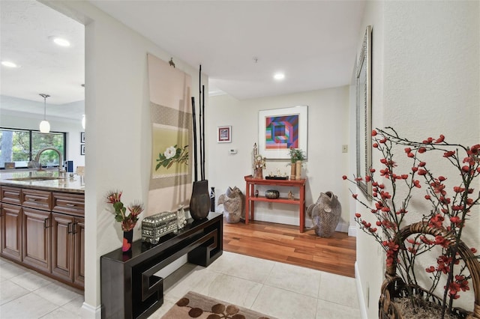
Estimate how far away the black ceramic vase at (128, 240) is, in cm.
169.7
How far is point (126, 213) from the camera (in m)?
1.690
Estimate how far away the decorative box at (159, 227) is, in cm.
187.3
